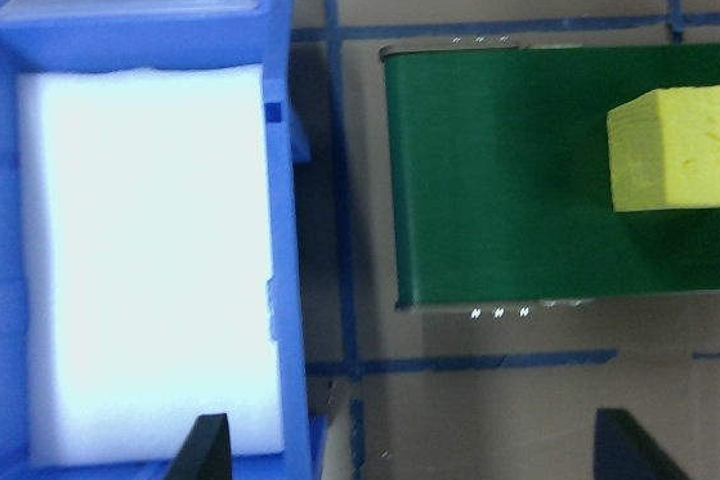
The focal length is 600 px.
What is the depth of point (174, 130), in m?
0.40
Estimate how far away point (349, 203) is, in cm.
42.6
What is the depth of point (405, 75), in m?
0.37
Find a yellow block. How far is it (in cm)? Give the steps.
Position in the image: (688, 146)
Opposite edges: (687, 88), (693, 208)
Span in pixels = √((693 - 687)² + (208 - 88)²) = 120 px
Real span ≈ 6.4 cm
Distance = focal length · real span / span in pixels = 600 · 6.4 / 120 = 32.0 cm
